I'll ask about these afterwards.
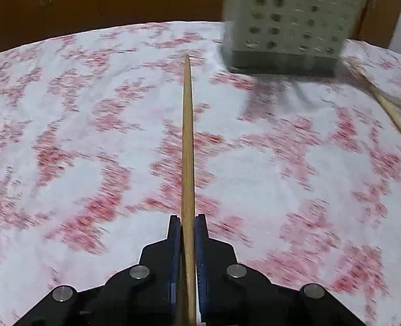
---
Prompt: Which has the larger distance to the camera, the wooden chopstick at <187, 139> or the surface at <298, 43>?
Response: The surface at <298, 43>.

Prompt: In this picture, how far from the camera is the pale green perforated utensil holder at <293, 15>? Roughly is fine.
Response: 0.18 metres.

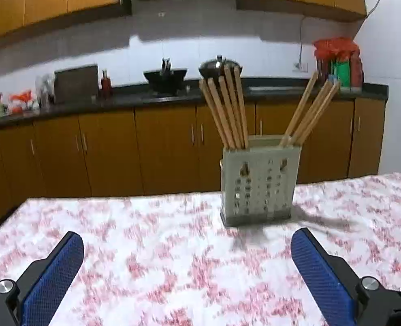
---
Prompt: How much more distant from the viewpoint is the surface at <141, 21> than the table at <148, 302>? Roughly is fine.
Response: 1.54 metres.

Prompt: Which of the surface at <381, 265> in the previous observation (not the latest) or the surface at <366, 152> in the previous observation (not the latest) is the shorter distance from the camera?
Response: The surface at <381, 265> in the previous observation (not the latest).

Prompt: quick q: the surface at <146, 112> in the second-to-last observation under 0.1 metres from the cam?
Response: No.

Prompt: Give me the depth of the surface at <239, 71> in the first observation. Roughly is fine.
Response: 0.23 metres.

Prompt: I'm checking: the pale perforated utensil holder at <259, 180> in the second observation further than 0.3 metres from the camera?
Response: Yes.

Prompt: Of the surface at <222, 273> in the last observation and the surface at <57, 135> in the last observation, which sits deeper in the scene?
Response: The surface at <57, 135> in the last observation.

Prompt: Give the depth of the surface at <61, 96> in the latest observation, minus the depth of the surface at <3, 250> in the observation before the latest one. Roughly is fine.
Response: 1.76 metres.

